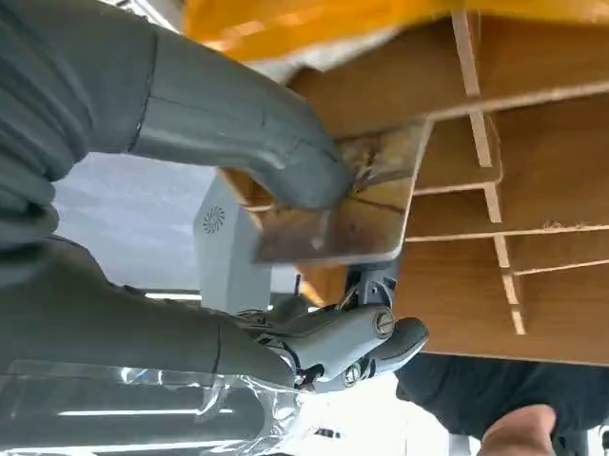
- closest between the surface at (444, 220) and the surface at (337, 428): surface at (444, 220)
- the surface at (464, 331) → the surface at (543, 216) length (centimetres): 9.6
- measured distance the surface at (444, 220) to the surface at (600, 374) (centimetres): 83.4
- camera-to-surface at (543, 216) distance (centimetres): 16.0
